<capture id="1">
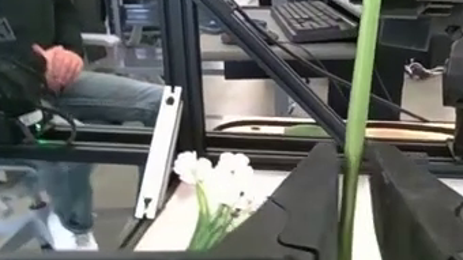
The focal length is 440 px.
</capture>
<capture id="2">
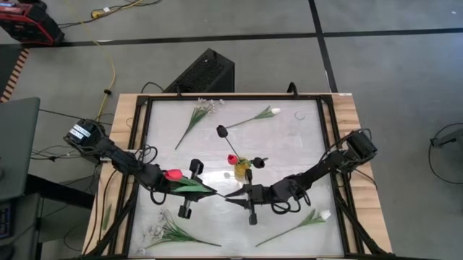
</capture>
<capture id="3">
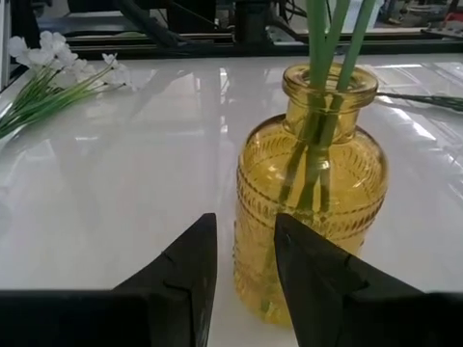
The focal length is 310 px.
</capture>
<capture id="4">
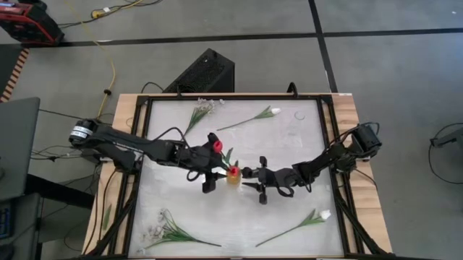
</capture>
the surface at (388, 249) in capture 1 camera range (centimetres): 8.6
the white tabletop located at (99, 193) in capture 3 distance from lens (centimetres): 25.0
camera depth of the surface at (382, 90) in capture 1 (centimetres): 82.6
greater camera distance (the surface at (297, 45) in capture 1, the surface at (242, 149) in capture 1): surface at (297, 45) in capture 1
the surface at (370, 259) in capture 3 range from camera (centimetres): 20.8
